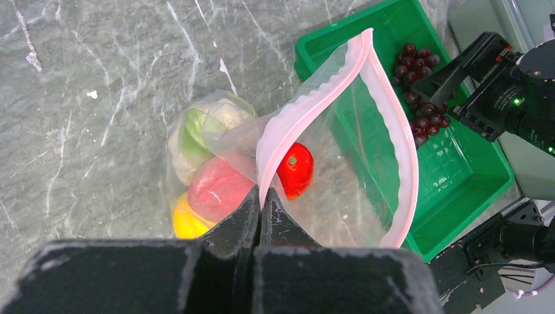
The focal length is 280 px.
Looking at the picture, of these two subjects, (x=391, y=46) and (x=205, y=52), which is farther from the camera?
(x=391, y=46)

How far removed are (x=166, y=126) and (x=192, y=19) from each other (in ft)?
0.549

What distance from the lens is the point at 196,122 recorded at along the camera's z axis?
303 millimetres

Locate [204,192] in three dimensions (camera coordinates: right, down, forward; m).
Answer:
(-0.069, 0.032, 0.268)

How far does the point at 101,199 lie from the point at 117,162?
0.050 m

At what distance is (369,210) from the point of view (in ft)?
1.506

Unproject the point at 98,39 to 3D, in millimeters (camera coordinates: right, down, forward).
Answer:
(-242, -162, 379)

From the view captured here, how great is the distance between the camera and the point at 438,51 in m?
0.469

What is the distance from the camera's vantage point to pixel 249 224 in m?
0.093

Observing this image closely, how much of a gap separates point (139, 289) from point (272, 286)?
1.5cm

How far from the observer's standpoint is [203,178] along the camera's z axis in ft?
0.882

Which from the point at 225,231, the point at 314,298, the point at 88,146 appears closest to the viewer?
the point at 314,298

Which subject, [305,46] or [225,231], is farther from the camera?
[305,46]

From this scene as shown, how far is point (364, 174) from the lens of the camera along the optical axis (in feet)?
1.510

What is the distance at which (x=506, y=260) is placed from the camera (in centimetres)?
51.0

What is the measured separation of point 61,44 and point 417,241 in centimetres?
58.1

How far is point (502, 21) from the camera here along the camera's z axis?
0.466 meters

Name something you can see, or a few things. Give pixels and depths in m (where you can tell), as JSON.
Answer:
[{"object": "red fruit", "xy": [294, 170]}, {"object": "pink zipper", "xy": [283, 124]}, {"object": "yellow lemon", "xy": [185, 222]}, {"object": "pink-red fruit", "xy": [219, 190], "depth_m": 0.268}]
